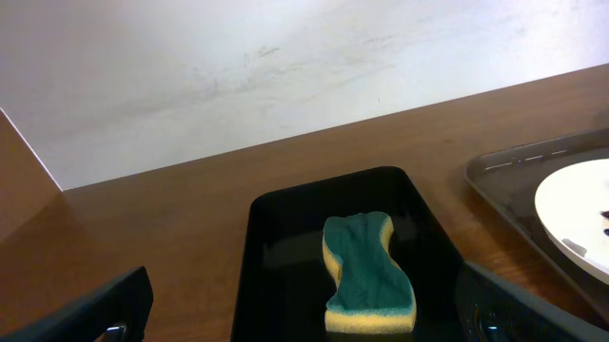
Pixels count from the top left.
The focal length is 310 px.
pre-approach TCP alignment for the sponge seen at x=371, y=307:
right: 5.0 cm / down: 12.0 cm
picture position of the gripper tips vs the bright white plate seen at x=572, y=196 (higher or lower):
lower
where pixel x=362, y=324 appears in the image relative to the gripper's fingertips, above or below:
below
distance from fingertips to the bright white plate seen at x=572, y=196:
34.9 cm
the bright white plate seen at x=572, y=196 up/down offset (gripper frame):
down: 8.7 cm
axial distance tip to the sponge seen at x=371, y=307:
9.2 cm
